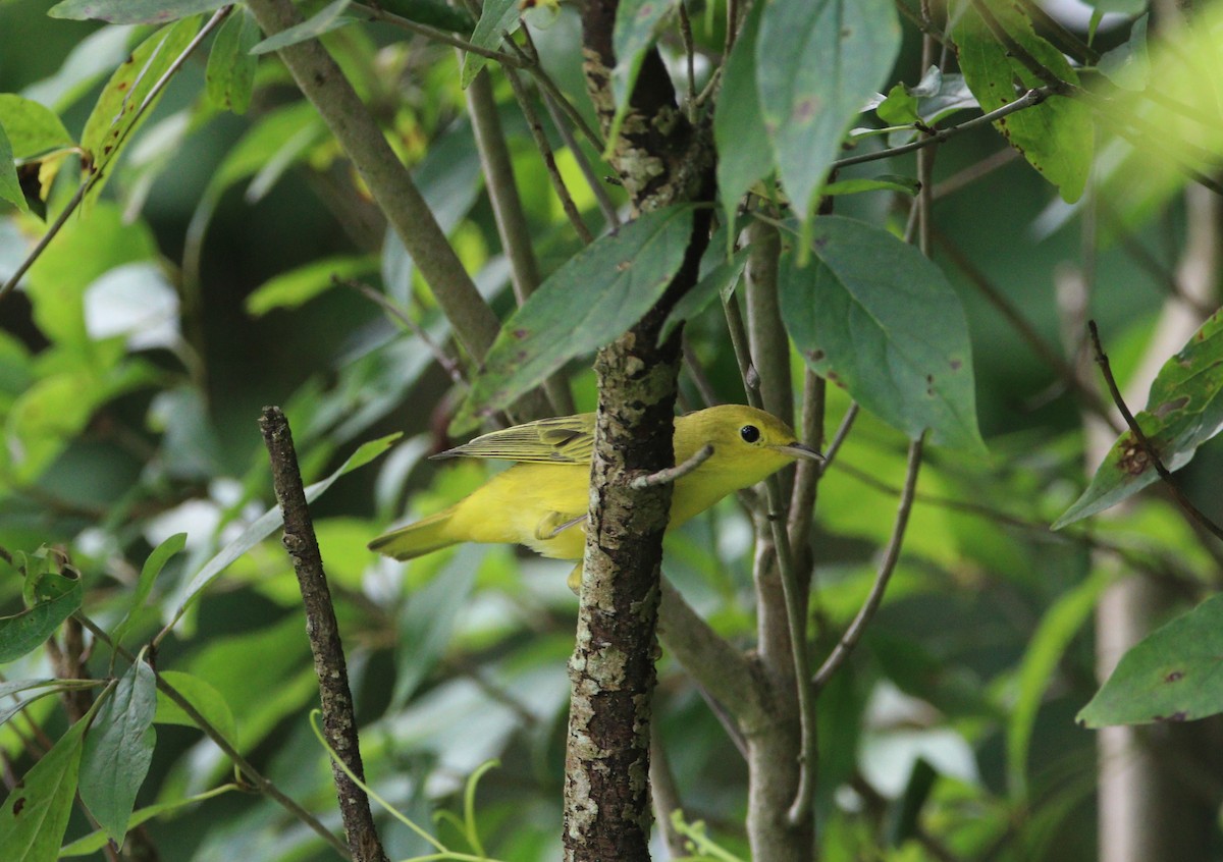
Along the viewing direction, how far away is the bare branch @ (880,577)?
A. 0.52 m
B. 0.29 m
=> A. 0.52 m
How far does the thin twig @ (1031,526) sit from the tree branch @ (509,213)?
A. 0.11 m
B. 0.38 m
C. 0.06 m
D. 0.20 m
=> D. 0.20 m
